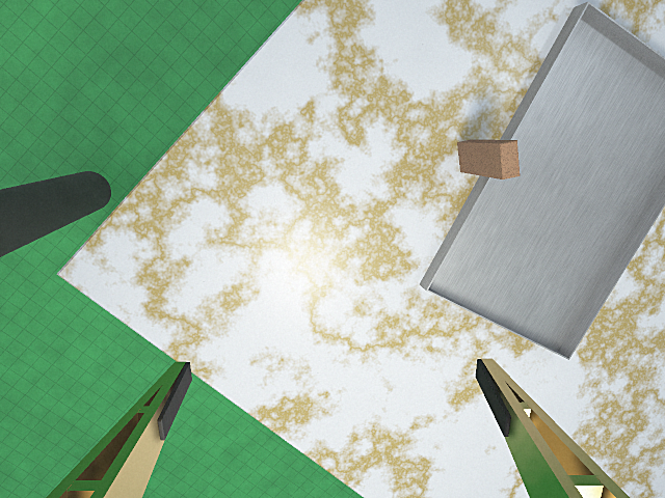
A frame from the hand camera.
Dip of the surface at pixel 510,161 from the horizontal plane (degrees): 0
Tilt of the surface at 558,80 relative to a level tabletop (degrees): 0
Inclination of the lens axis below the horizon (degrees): 74
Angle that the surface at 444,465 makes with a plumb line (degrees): 90
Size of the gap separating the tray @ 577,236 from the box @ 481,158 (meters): 0.01
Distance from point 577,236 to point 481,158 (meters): 0.19
